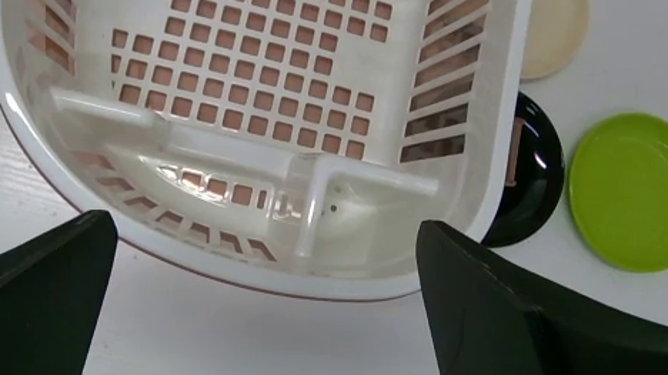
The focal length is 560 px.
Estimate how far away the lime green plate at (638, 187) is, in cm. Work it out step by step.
Physical span ≈ 15.0 cm
Opposite edges: (639, 114), (639, 271)
Span in pixels = 271 - 114 = 157 px
Distance from the camera = focal length * physical span / span in pixels = 560 * 15.0 / 157 = 53.5 cm
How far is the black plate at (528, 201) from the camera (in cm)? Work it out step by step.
Physical span ≈ 12.1 cm
Opposite edges: (516, 243), (547, 117)
Span in pixels = sqrt((547 - 516)^2 + (243 - 117)^2) = 130 px
Distance from the camera = focal length * physical span / span in pixels = 560 * 12.1 / 130 = 52.1 cm
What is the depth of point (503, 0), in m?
0.373
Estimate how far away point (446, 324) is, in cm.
12.1
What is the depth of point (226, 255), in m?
0.312
